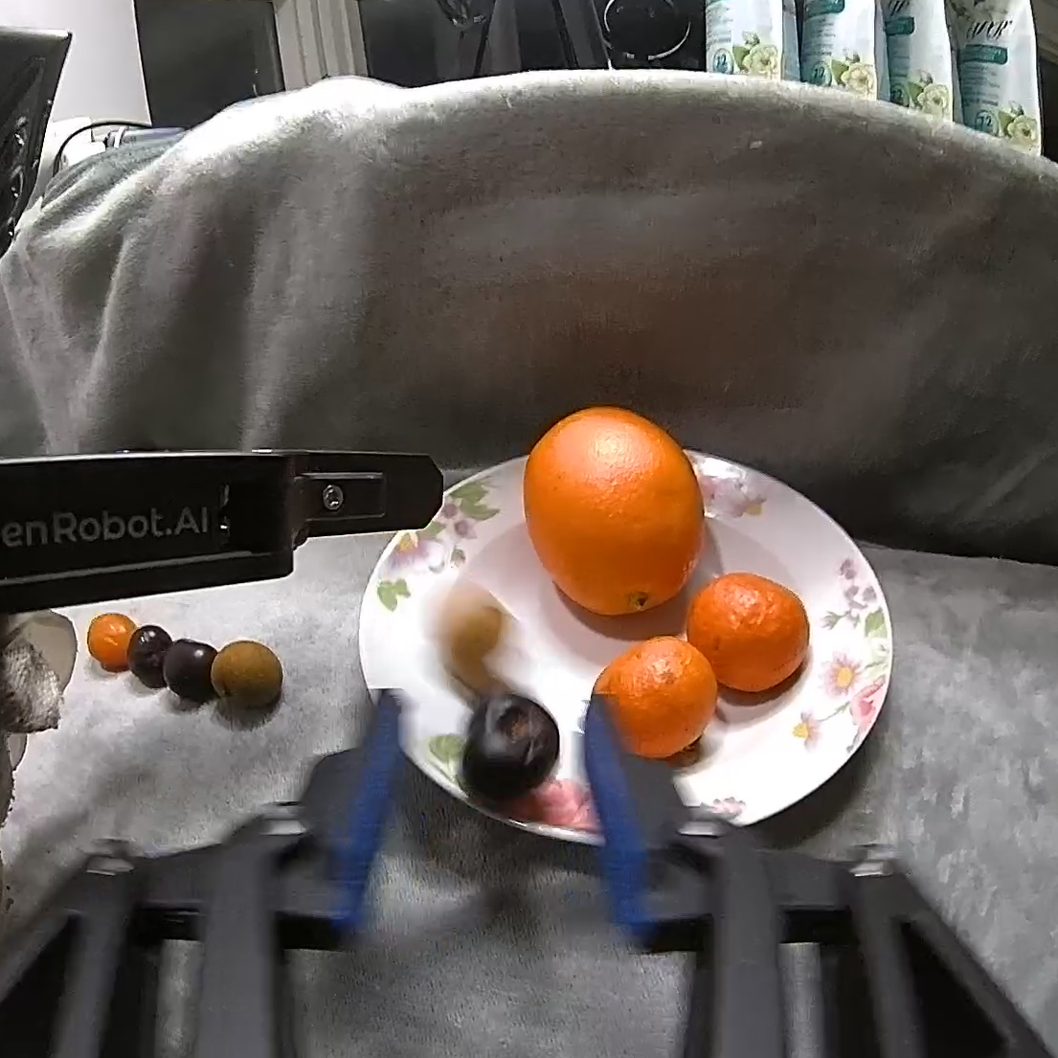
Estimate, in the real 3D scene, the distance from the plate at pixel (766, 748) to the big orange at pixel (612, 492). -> Roughly 9.2 cm.
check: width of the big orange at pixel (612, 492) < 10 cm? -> yep
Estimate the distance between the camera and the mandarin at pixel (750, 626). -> Depth: 16.4 cm.
